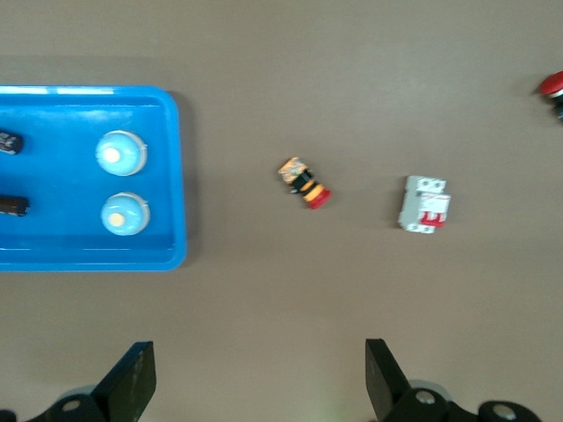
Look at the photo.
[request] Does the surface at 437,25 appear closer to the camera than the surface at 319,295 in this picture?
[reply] yep
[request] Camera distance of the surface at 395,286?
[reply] 57.3 centimetres
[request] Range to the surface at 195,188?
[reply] 53.8 centimetres
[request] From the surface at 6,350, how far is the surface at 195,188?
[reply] 43.7 centimetres
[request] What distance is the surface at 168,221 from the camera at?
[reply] 54.7 centimetres
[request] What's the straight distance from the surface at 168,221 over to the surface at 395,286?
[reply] 37.2 centimetres
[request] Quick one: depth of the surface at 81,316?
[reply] 58.6 centimetres
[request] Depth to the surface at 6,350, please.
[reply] 60.2 centimetres
